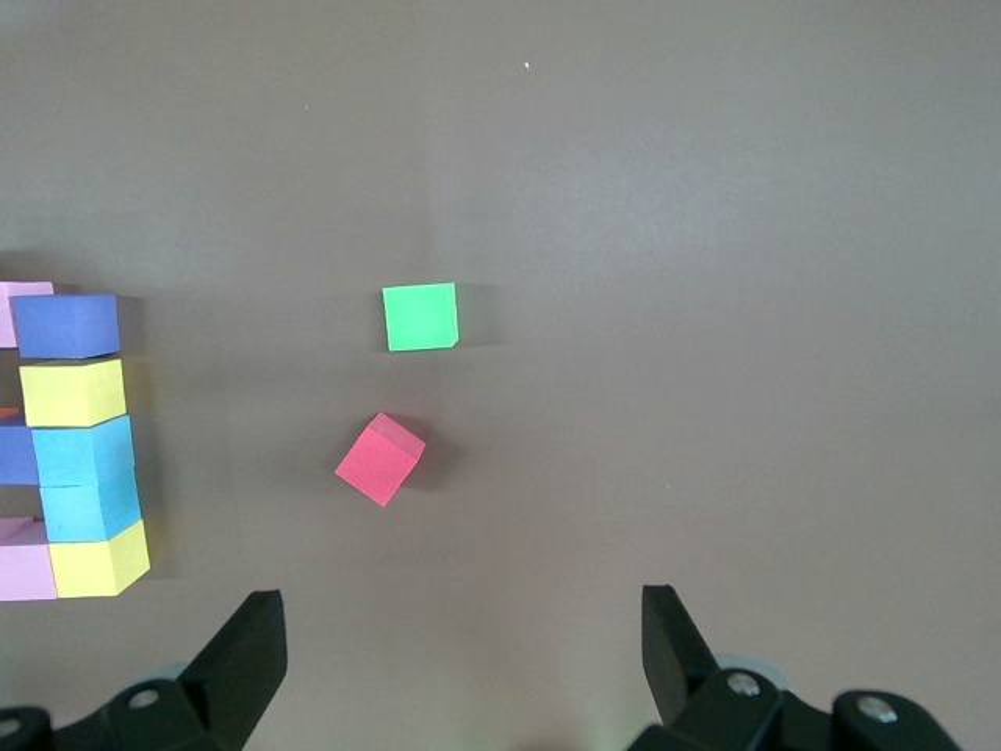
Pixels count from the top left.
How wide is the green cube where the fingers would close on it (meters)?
The green cube: about 0.066m.
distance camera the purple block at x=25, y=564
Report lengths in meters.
Roughly 0.609m.
